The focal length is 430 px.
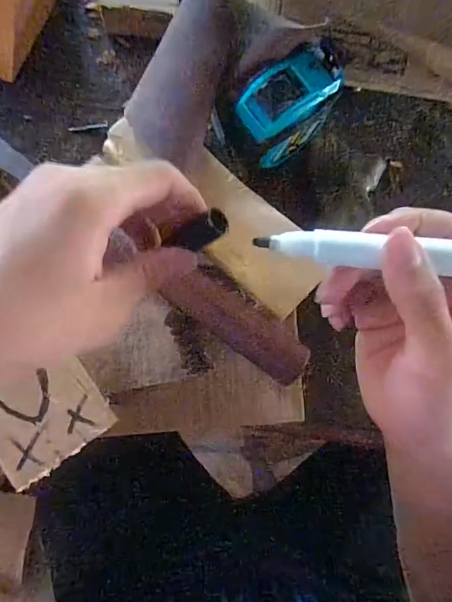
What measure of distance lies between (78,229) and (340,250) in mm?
109

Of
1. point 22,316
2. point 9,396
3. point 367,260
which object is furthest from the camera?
point 9,396

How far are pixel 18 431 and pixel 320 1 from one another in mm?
334

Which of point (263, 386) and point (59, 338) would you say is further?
point (263, 386)

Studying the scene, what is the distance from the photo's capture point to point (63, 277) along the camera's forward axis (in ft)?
0.540

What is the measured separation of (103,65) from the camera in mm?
349

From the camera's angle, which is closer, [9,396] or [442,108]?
[9,396]

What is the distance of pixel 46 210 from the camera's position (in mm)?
161

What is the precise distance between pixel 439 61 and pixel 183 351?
0.277 metres

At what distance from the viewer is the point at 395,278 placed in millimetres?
183

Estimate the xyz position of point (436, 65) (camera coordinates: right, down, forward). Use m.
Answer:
(0.154, -0.172, 0.317)

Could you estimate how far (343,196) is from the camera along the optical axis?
335mm

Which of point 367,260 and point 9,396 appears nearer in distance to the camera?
point 367,260

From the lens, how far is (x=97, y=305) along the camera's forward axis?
177 mm

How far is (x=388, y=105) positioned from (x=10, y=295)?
0.334 metres

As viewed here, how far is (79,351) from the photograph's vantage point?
7.00 inches

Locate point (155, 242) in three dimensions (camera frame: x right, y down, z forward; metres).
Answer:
(-0.039, -0.032, 0.239)

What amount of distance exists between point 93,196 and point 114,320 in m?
0.053

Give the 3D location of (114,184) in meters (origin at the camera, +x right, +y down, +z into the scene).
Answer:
(-0.044, -0.046, 0.171)

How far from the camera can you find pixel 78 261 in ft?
0.546

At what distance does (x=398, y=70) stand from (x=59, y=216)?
290 millimetres

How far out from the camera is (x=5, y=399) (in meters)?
0.239

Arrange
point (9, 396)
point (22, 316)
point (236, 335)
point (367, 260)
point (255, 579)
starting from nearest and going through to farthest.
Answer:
point (22, 316) → point (367, 260) → point (9, 396) → point (236, 335) → point (255, 579)
